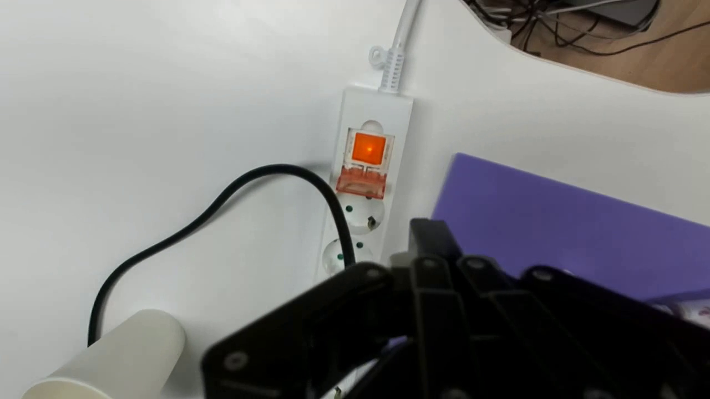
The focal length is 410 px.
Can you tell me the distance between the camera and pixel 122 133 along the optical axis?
342 mm

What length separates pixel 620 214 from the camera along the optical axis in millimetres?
327

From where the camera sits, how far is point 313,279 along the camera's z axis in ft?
1.21

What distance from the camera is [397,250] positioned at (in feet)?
1.16

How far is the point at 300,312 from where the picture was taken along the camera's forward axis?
0.333ft

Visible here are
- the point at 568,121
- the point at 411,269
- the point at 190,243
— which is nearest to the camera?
the point at 411,269

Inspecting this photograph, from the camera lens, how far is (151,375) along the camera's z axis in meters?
0.34

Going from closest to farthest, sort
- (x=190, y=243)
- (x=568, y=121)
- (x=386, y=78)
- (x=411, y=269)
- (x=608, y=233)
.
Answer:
(x=411, y=269)
(x=386, y=78)
(x=568, y=121)
(x=608, y=233)
(x=190, y=243)

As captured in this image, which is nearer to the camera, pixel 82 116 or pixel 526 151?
pixel 526 151

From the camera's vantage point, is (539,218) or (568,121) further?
(539,218)

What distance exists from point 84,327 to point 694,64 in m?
1.29

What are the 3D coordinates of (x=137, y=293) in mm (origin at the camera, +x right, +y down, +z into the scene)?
(-211, 89, 394)

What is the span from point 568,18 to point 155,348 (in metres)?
1.05

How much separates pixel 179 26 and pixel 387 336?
29.4 centimetres

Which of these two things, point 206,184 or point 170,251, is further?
point 170,251

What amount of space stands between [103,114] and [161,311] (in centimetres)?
19.0

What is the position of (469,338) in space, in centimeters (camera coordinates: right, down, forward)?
(2.5, 3.0, 8.8)

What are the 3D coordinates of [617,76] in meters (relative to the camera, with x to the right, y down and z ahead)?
(0.633, -0.304, 0.987)

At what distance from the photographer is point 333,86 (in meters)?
0.32

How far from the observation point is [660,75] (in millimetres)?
979

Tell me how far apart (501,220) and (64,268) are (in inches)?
16.00

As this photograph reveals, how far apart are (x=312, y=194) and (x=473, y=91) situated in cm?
15.3

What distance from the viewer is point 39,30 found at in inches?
12.66
